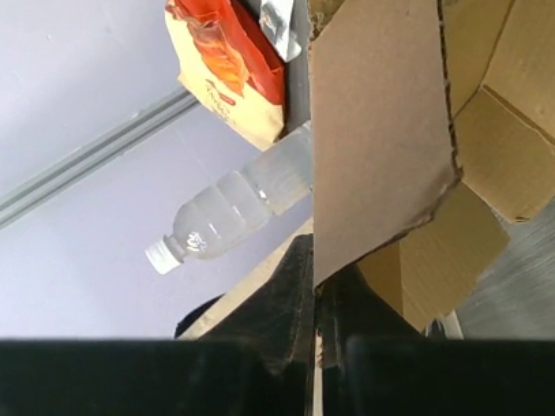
What depth would a depth sensor at the camera report for pixel (281,268), in inches?

4.8

How much distance lies between pixel (389,42) and pixel (40,315), point to point, in inches?

32.3

Which sits further from the lens, pixel (389,42) or pixel (296,149)?

pixel (296,149)

Range to pixel (124,11), in inches?

26.0

